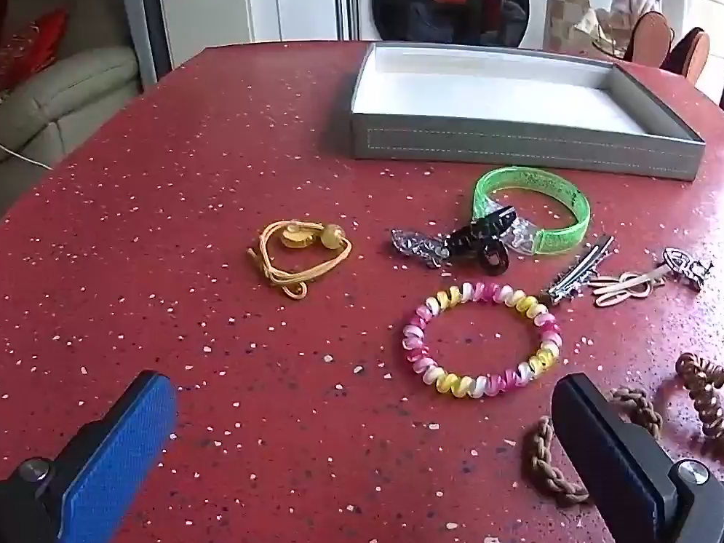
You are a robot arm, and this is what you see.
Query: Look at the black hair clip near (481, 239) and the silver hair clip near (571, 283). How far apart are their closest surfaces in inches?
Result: About 1.0 inches
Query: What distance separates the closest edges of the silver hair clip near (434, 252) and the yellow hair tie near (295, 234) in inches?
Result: About 0.9 inches
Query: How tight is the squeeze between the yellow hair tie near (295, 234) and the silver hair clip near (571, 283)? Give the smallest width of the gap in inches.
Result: About 4.1 inches
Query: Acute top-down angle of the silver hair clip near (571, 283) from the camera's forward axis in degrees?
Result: About 53 deg
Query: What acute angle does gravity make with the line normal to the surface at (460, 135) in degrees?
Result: About 87 deg
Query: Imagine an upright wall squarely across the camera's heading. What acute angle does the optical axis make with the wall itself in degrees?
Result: About 47 deg
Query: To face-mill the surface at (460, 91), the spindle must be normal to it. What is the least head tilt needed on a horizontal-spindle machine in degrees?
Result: About 89 deg
